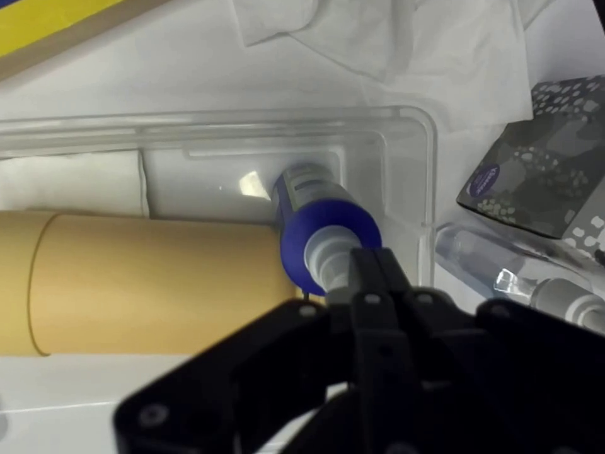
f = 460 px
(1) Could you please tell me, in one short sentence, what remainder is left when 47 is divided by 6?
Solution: The remainder is 5, since 6 times 7 is 42.
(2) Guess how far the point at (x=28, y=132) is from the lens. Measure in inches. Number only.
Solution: 9.0
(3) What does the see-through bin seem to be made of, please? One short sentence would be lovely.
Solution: It seems to be made of clear plastic.
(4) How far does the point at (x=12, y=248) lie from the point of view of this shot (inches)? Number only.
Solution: 10.6
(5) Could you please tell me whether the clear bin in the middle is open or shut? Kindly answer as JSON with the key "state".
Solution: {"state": "open"}
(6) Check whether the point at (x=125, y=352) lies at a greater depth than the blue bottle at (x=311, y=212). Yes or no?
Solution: Yes.
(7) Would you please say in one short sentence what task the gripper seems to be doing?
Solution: The gripper seems to be picking up a blue bottle from a bin, or placing it there.
